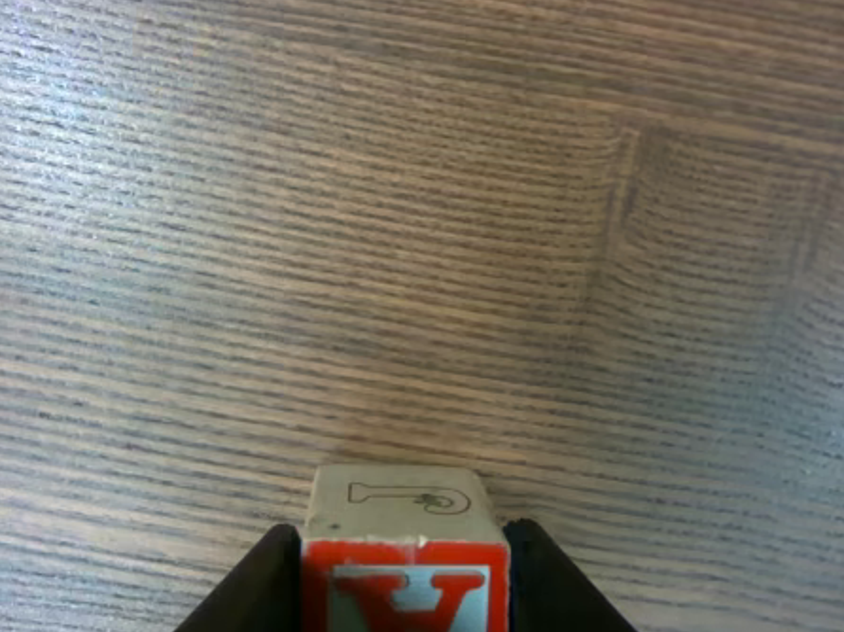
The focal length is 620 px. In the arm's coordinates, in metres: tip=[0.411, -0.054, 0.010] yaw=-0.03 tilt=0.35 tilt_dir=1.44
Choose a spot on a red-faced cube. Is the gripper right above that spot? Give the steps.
Red-faced cube: pixel (407, 551)
Going straight down, the gripper lands at: (400, 555)
Error right in the picture ≈ 0.001 m
Error up in the picture ≈ 0.007 m
Picture right, in the arm's axes = (cos(yaw), sin(yaw)) = (cos(-0.03), sin(-0.03)) = (1.000, -0.030)
Picture up, in the arm's axes = (-sin(yaw), cos(yaw)) = (0.030, 1.000)
Move = error right · picture right + error up · picture up = 0.001 · (1.000, -0.030) + 0.007 · (0.030, 1.000) = (0.001, 0.007) m
Target = tip + move = (0.411, -0.054) + (0.001, 0.007) = (0.412, -0.047) m
Distance to move = √(0.001² + 0.007²) = 0.007 m
Lined up (within 0.02 m)? 0.007 < 0.02, so yes
